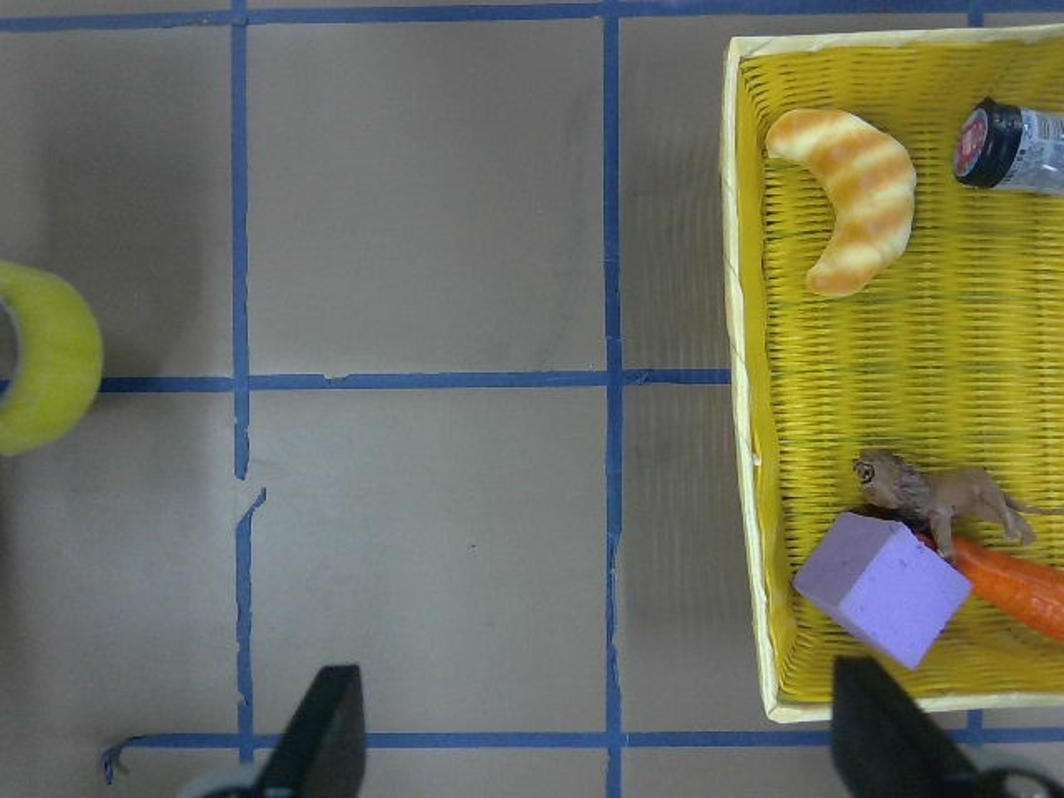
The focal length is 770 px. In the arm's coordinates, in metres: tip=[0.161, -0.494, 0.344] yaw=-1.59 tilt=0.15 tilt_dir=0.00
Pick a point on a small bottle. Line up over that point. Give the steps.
Small bottle: pixel (1009, 145)
Going straight down, the gripper lands at: (562, 513)
Gap right in the picture ≈ 0.261 m
Gap up in the picture ≈ 0.209 m
Picture right, in the arm's axes = (cos(yaw), sin(yaw)) = (cos(-1.59), sin(-1.59)) = (-0.019, -1.000)
Picture up, in the arm's axes = (-sin(yaw), cos(yaw)) = (1.000, -0.019)
Move = gap right · picture right + gap up · picture up = 0.261 · (-0.019, -1.000) + 0.209 · (1.000, -0.019) = (0.204, -0.265) m
New position = tip + move = (0.161, -0.494) + (0.204, -0.265) = (0.365, -0.759) m
Distance to move = √(0.204² + (-0.265)²) = 0.334 m
Lined up before moving (within 0.02 m)? 0.334 ≥ 0.02, so no
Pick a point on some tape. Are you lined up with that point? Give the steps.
Tape: pixel (54, 386)
Going straight down, the gripper lands at: (562, 513)
Gap right in the picture ≈ -0.277 m
Gap up in the picture ≈ 0.085 m
Picture right, in the arm's axes = (cos(yaw), sin(yaw)) = (cos(-1.59), sin(-1.59)) = (-0.019, -1.000)
Picture up, in the arm's axes = (-sin(yaw), cos(yaw)) = (1.000, -0.019)
Move = gap right · picture right + gap up · picture up = -0.277 · (-0.019, -1.000) + 0.085 · (1.000, -0.019) = (0.090, 0.275) m
New position = tip + move = (0.161, -0.494) + (0.090, 0.275) = (0.251, -0.219) m
Distance to move = √(0.090² + 0.275²) = 0.289 m
Lined up (within 0.02 m)? 0.289 ≥ 0.02, so no
